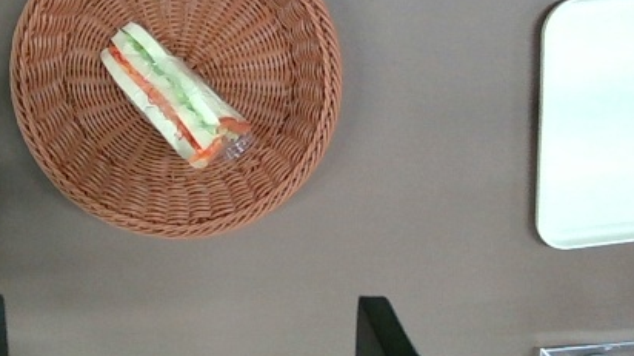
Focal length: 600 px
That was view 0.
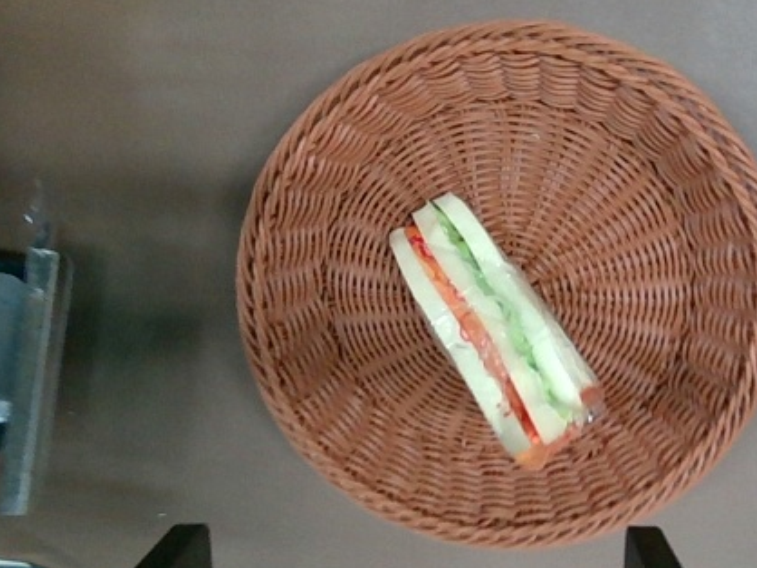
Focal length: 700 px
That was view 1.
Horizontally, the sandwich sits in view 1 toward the right.
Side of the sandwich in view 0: left.
